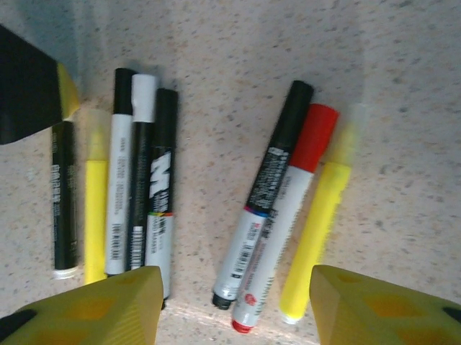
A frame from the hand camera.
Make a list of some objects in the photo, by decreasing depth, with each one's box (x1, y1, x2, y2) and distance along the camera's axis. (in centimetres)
1. yellow highlighter: [84, 109, 110, 285], 19.8 cm
2. black capped marker: [51, 121, 78, 279], 19.8 cm
3. black capped marker: [105, 68, 136, 276], 18.7 cm
4. black marker white cap: [132, 74, 158, 123], 18.2 cm
5. black capped marker: [146, 88, 179, 300], 18.0 cm
6. black capped marker: [212, 80, 314, 310], 16.6 cm
7. yellow highlighter: [279, 104, 367, 324], 15.8 cm
8. red capped marker: [232, 104, 339, 334], 15.8 cm

